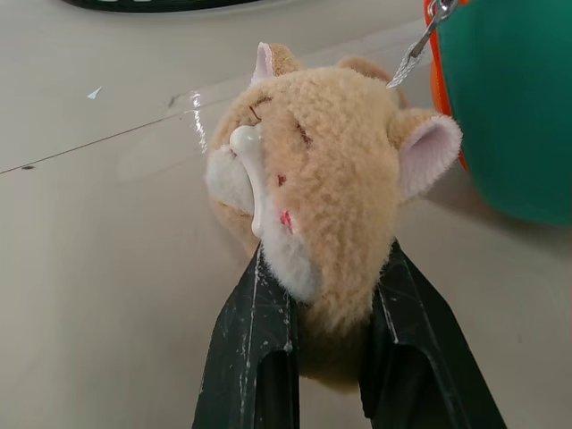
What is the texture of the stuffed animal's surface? It is soft and fuzzy, like short fur.
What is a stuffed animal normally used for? It is normally used for playing, cuddling or decoration.
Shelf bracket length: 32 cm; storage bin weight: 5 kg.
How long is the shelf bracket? The shelf bracket is 32 cm long.
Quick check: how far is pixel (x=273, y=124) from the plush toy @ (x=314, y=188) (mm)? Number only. 19
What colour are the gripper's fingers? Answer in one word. Black
